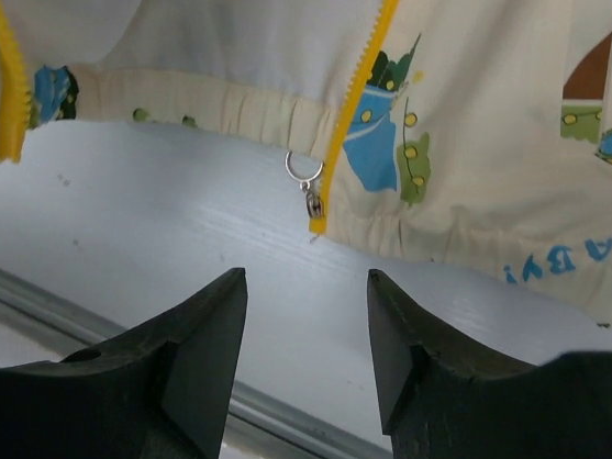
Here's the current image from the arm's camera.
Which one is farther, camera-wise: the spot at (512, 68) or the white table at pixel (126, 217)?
The white table at pixel (126, 217).
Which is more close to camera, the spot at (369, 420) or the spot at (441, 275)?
The spot at (441, 275).
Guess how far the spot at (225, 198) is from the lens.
24.1 cm.
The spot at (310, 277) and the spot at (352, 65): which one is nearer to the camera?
The spot at (352, 65).
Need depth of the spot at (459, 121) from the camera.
17.5 cm.
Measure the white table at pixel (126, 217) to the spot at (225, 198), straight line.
6.9 cm.
